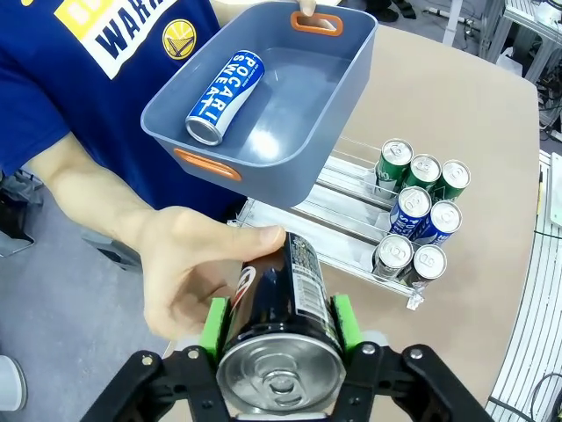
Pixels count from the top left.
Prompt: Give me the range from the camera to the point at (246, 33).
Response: 0.413 m

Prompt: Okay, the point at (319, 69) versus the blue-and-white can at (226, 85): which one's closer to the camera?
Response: the blue-and-white can at (226, 85)

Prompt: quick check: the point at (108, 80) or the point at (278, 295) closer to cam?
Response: the point at (278, 295)

